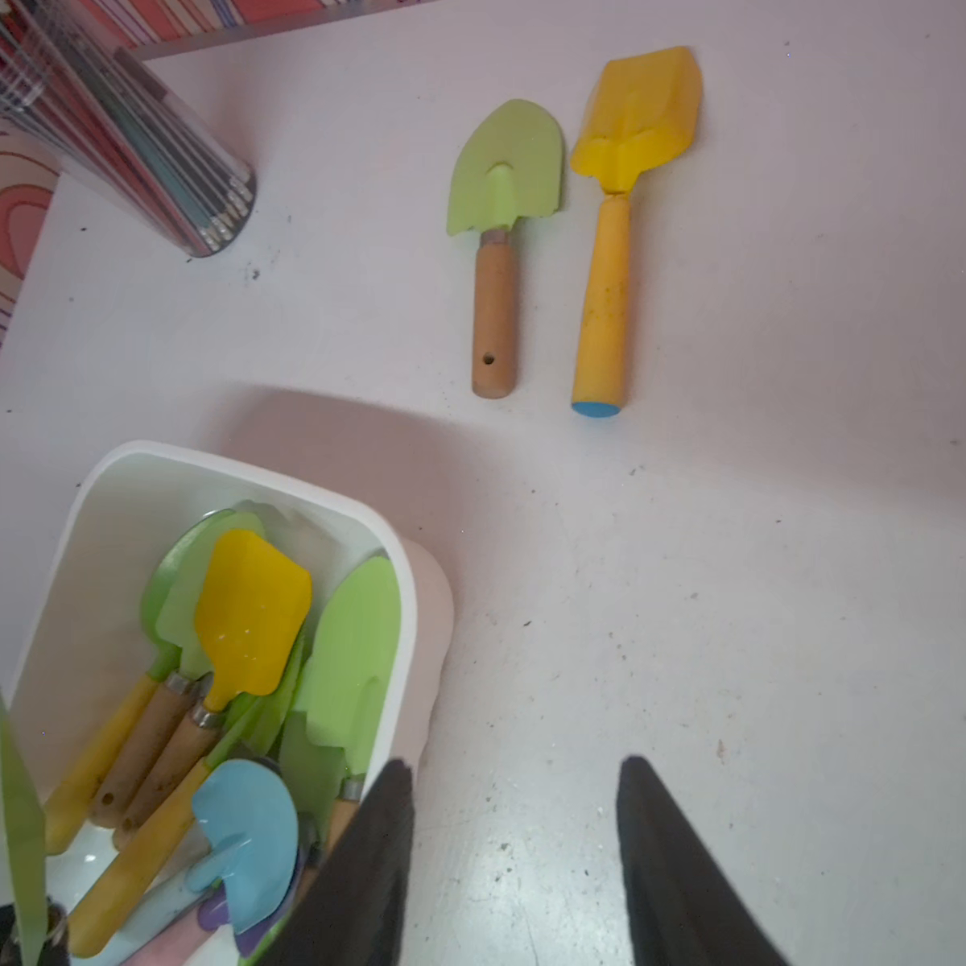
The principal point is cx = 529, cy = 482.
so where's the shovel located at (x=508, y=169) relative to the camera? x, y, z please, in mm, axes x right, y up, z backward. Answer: (-2, 174, -321)
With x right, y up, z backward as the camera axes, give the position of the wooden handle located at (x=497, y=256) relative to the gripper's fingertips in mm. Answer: (-8, 169, -208)
